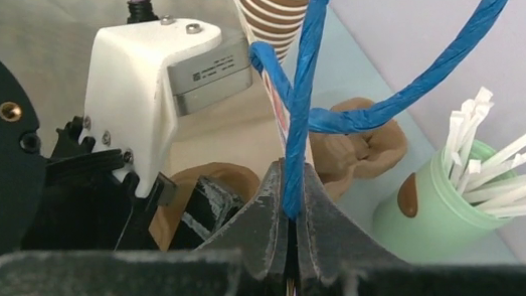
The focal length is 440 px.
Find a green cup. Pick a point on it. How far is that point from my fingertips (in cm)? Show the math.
Where the fingertips would meet: pixel (291, 171), depth ≈ 14.9 cm
Green cup: pixel (426, 223), depth ≈ 48.9 cm
Forward = object depth − fingertip depth = 48.9 − 14.9 = 34.0 cm
Right of the fingertips ≈ 14.9 cm
Down from the fingertips ≈ 9.7 cm
Straight-line distance = √(forward² + right² + down²) = √(34.0² + 14.9² + 9.7²) = 38.4 cm
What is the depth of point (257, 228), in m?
0.088
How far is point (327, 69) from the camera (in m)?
0.731
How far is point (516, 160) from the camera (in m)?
0.492
